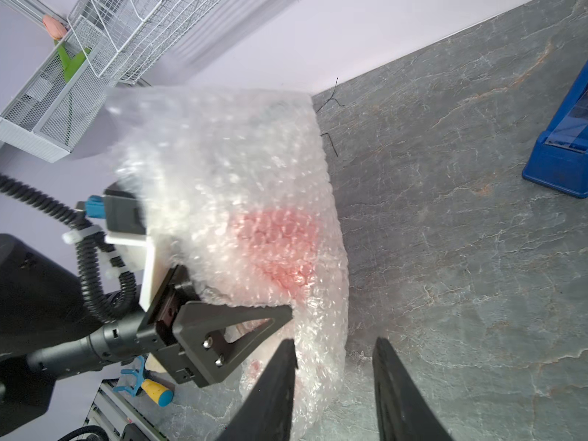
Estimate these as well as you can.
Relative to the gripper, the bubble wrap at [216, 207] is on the left.
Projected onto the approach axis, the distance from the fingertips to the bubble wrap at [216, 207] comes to 7.3 centimetres.
